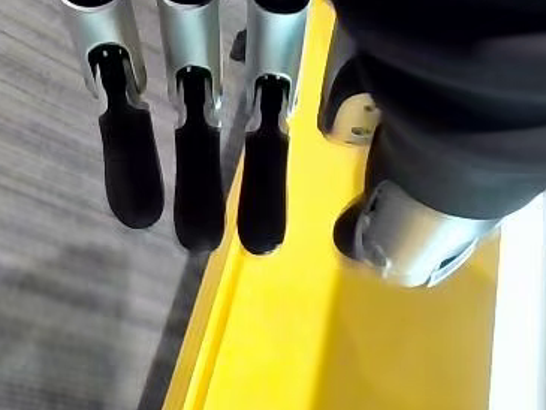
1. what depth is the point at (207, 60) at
0.143 m
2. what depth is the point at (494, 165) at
0.061 m
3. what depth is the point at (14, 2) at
0.605 m
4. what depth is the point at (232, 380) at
0.485 m
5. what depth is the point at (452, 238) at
0.097 m
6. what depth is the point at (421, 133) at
0.064 m
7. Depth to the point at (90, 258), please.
0.622 m
